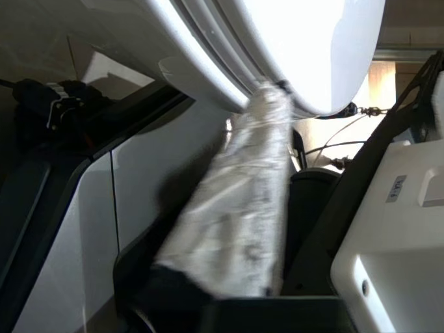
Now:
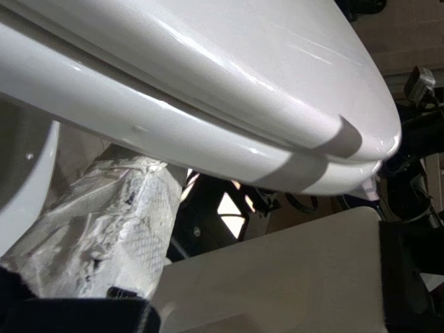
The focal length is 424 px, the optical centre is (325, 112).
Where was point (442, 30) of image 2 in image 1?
out of view
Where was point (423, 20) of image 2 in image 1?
out of view
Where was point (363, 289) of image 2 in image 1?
out of view
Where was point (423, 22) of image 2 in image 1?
out of view
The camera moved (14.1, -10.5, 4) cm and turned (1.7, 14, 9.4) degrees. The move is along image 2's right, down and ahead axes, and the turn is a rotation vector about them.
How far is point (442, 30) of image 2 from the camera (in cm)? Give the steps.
Same point in image 1: out of view, so can't triangulate
Estimated depth ≈ 155.9 cm
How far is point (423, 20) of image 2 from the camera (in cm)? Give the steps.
Same point in image 1: out of view, so can't triangulate
Estimated depth ≈ 155.2 cm
